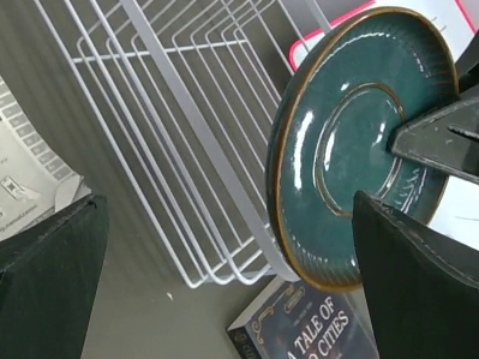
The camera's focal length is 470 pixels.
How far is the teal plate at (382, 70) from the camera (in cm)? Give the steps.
Actual size ~ 13.0 cm
Opposite edges: (342, 289), (376, 9)
Apparent size = sqrt((376 - 342)**2 + (289 - 9)**2) = 282 px
Depth = focal length * actual size / apparent size = 470 * 13.0 / 282 = 21.7 cm
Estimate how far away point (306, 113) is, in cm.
20.5
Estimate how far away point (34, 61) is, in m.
0.354
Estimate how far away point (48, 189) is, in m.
0.301
